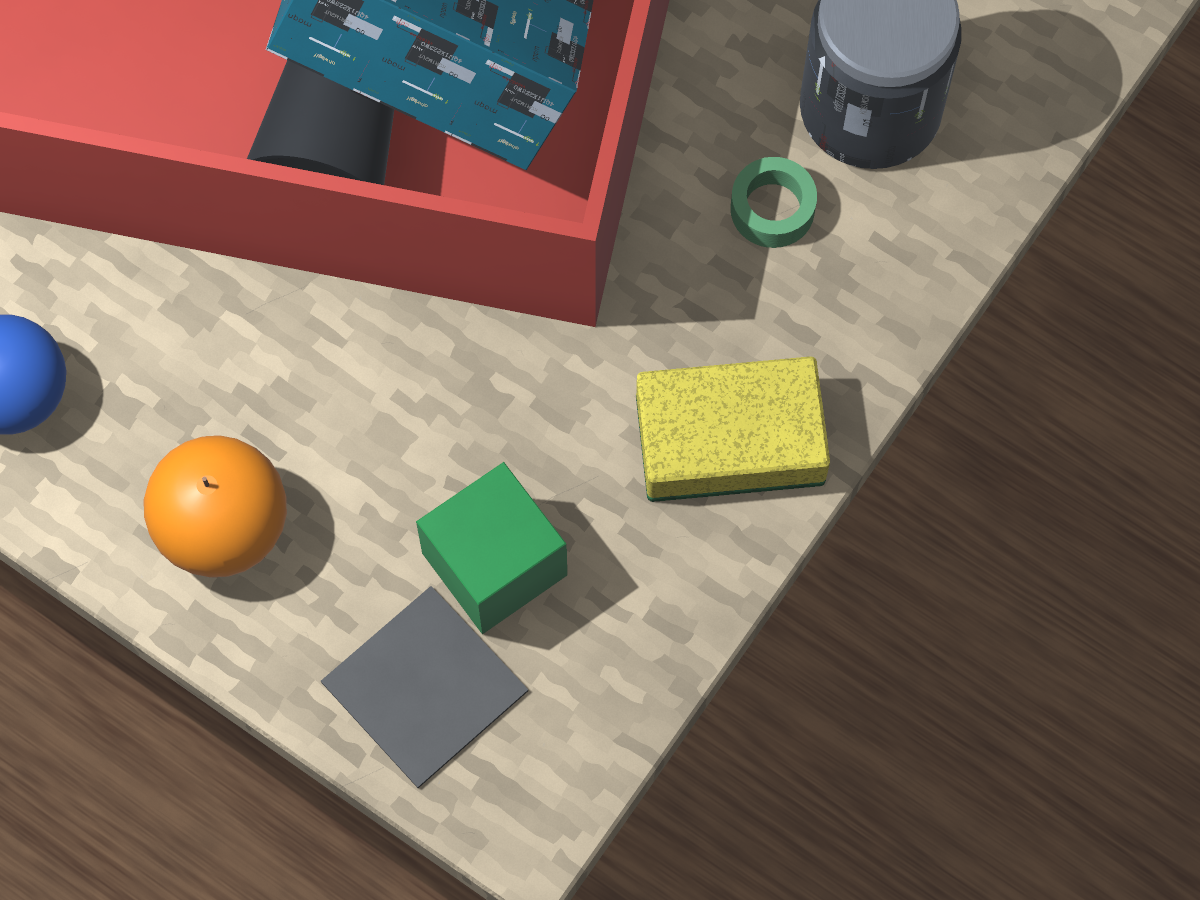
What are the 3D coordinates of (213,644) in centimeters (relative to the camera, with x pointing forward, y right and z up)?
(154.1, -21.2, -10.7)

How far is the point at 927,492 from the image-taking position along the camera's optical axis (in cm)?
244.6

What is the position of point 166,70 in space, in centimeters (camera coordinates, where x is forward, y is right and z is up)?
(165.8, -25.6, 22.4)

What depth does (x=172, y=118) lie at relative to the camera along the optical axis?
5.403 ft

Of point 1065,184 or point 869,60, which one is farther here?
point 1065,184

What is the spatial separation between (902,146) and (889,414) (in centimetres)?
15.6

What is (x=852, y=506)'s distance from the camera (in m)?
2.441

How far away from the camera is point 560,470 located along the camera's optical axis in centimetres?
157.6

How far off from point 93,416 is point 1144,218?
1.241 m

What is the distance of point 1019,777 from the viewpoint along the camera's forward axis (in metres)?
2.360

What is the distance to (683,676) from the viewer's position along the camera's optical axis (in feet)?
5.038

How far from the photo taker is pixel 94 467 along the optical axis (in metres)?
1.576

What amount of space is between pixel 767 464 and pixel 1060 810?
91.1 centimetres

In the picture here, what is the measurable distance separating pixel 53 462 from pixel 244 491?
0.461ft

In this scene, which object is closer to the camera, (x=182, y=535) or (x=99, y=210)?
(x=182, y=535)

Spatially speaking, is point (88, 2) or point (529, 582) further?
point (88, 2)

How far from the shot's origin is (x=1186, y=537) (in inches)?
95.76
